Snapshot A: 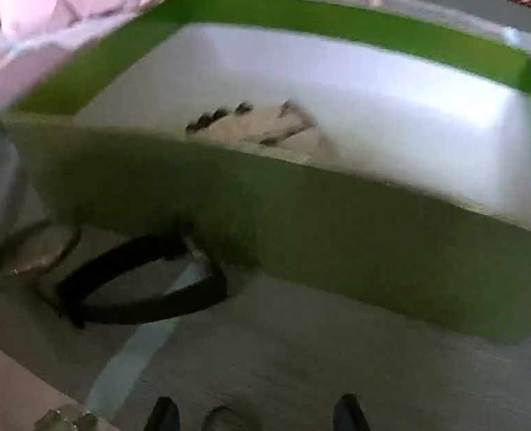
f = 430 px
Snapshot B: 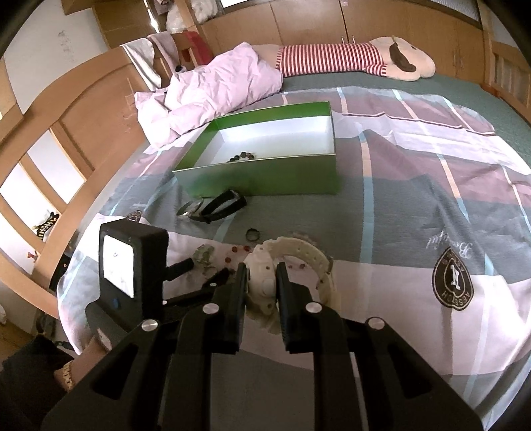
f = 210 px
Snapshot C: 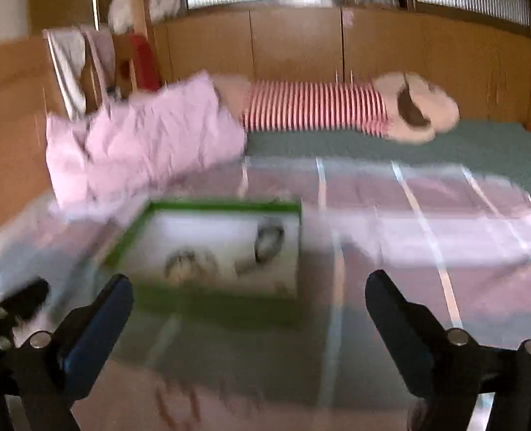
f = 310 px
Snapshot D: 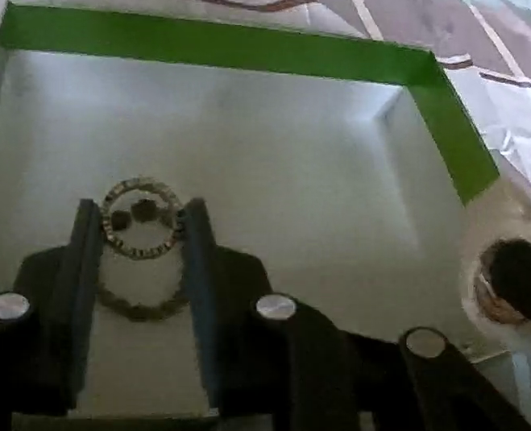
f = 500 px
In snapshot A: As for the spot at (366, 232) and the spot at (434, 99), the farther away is the spot at (434, 99).
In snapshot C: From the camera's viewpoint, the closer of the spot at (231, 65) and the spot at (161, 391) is the spot at (161, 391).
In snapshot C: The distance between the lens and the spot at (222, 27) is 43.6 in.
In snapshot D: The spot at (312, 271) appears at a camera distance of 11.1 in.
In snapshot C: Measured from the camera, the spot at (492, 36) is 36.6 in away.
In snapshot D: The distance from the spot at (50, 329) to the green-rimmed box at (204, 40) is 8.9 in.
